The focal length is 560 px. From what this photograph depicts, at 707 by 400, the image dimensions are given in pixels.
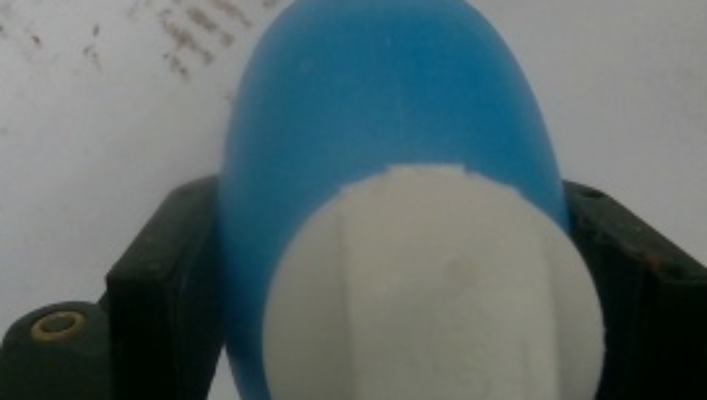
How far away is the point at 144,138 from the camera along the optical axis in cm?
23.3

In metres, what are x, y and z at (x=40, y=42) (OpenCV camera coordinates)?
(-0.133, -0.066, 0.228)

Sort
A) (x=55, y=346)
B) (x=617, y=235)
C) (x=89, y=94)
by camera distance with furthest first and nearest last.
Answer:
(x=89, y=94)
(x=617, y=235)
(x=55, y=346)

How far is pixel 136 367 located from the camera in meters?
0.073

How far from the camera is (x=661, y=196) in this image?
0.249m

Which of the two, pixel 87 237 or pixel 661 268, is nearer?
pixel 661 268

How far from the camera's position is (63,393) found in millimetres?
58

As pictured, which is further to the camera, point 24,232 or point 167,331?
point 24,232

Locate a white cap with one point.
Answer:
(435, 323)

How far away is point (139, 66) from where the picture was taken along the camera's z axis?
0.758 ft

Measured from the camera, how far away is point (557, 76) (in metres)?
0.242

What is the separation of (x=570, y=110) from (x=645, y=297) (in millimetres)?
182

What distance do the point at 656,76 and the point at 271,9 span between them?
16.7cm

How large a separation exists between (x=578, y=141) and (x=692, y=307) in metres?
0.181

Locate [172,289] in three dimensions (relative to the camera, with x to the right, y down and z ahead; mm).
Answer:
(-23, 12, 72)

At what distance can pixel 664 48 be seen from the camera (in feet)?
0.802

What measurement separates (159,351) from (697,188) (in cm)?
24.9

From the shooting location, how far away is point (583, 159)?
0.245 metres
